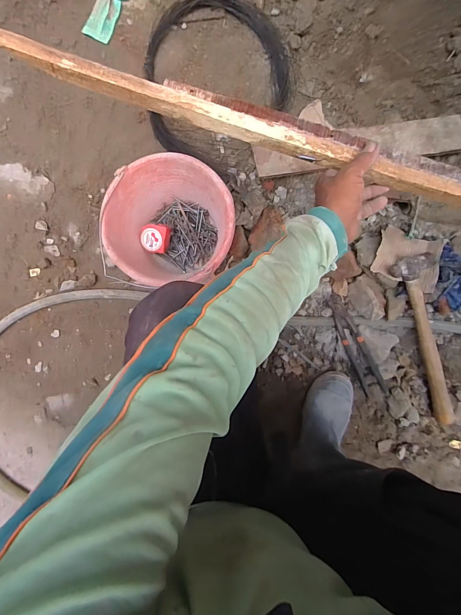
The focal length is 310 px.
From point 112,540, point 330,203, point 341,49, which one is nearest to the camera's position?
point 112,540

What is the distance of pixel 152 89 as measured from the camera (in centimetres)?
35.9

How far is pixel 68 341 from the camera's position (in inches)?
28.45

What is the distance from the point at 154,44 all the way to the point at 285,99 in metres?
0.326

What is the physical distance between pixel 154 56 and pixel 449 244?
0.781 meters

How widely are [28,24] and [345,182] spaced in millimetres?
855

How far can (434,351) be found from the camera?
2.065ft

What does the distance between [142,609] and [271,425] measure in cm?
59.7

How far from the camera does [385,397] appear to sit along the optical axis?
27.40 inches

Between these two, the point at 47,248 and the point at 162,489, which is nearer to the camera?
the point at 162,489

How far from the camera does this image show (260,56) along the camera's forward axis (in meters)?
0.719

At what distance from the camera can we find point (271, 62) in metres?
0.713

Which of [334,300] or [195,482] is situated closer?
[195,482]

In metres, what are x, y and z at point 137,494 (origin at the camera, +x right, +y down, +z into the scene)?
(-0.051, 0.100, 0.172)

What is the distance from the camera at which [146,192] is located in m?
0.625

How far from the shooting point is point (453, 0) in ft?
2.477

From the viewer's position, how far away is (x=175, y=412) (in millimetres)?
210

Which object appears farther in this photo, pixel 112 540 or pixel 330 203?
pixel 330 203

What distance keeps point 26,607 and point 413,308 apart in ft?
2.243

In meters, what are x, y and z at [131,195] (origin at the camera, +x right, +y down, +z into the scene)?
(-0.199, -0.225, 0.601)

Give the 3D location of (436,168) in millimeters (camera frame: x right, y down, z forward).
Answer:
(281, -191, 423)

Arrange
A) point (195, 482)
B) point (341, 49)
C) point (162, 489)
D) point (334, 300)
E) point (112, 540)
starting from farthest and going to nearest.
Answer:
point (341, 49) → point (334, 300) → point (195, 482) → point (162, 489) → point (112, 540)

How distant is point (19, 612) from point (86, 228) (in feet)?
2.305
